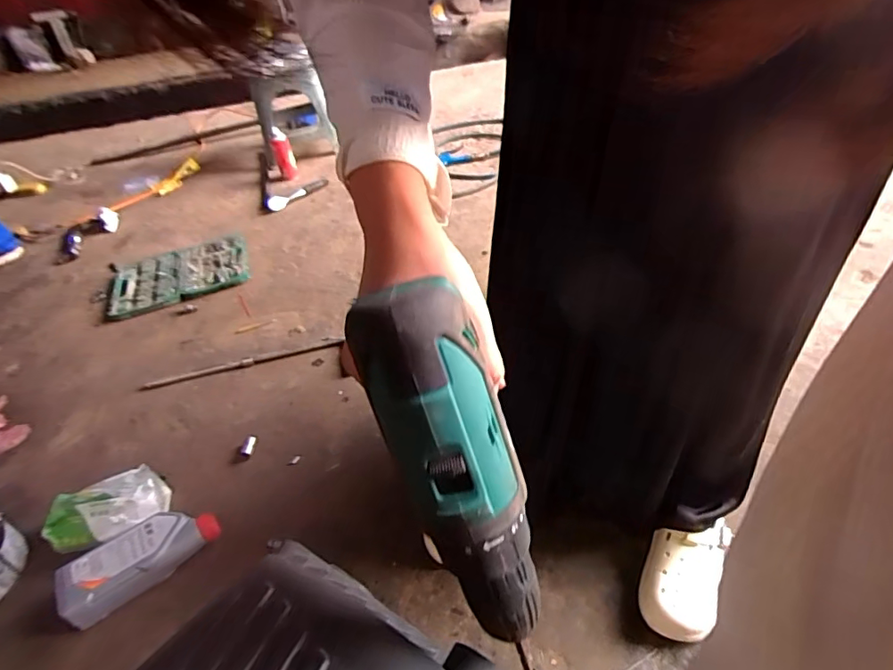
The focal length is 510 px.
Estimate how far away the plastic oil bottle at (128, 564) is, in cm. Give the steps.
Endpoints: (57, 612), (213, 515)
Physical size ≈ 30.9 cm
Size in pixels = √((213 - 57)² + (612 - 515)²) = 184 px
Depth = focal length · physical size / size in pixels = 510 · 30.9 / 184 = 85.6 cm
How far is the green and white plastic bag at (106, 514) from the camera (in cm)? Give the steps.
Endpoints: (41, 535), (170, 487)
Physical size ≈ 24.6 cm
Size in pixels = √((170 - 41)² + (535 - 487)²) = 138 px
Depth = focal length · physical size / size in pixels = 510 · 24.6 / 138 = 90.9 cm
